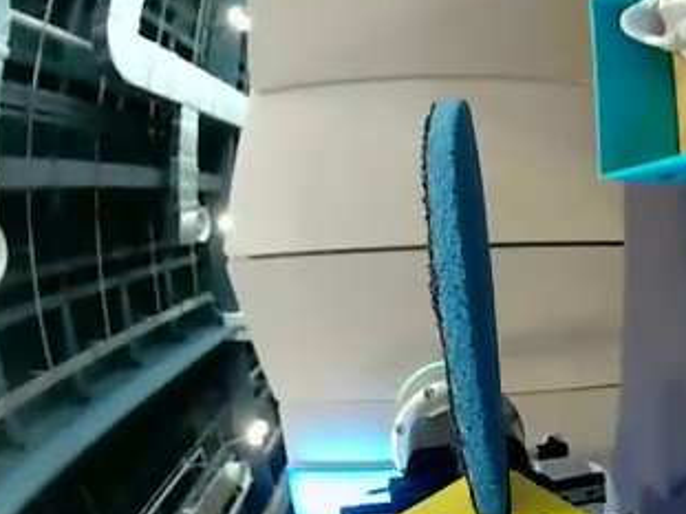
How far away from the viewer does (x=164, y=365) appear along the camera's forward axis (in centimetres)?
525.8

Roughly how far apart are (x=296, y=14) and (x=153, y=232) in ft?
14.62

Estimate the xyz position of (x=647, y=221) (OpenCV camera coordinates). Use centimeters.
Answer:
(52.0, -7.3, 68.1)

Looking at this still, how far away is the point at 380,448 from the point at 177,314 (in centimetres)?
451.4

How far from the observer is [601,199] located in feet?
4.95

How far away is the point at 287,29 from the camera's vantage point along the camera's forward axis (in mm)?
1737

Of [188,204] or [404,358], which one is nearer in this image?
[404,358]

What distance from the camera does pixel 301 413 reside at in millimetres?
2054

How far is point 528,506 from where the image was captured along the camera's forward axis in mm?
86

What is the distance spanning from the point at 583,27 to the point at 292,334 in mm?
1681

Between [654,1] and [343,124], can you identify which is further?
[343,124]

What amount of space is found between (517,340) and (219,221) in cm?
509.2

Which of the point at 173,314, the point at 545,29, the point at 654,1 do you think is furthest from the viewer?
the point at 173,314

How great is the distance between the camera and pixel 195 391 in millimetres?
6070

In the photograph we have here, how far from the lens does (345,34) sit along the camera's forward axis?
171.6 centimetres

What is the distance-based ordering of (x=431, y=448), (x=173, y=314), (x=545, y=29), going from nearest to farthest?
(x=431, y=448)
(x=545, y=29)
(x=173, y=314)

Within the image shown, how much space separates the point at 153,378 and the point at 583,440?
15.187 ft

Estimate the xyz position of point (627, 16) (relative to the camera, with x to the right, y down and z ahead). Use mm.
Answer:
(341, -336, 471)

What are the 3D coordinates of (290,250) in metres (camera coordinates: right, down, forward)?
(-0.191, -0.025, 1.654)

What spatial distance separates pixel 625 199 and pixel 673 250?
20.6 centimetres

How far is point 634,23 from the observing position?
0.47 metres

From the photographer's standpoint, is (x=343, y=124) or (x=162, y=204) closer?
(x=343, y=124)

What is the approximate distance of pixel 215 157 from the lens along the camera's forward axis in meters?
6.15
